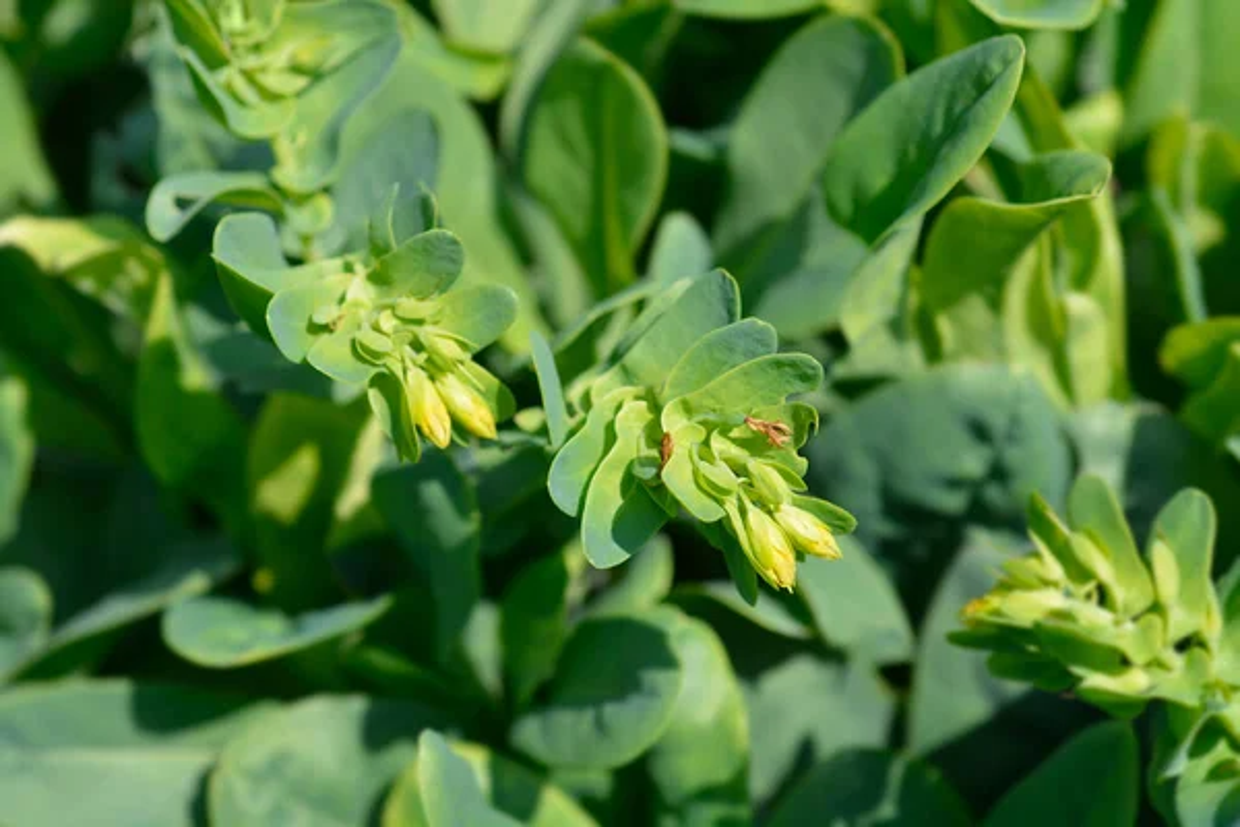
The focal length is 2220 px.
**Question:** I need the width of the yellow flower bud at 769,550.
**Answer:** 7 mm

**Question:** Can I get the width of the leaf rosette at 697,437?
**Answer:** 53 mm

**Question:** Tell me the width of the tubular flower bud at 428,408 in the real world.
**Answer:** 7 mm

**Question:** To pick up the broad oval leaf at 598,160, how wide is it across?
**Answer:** 37 mm

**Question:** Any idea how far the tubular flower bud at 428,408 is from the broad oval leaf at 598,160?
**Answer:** 176 mm

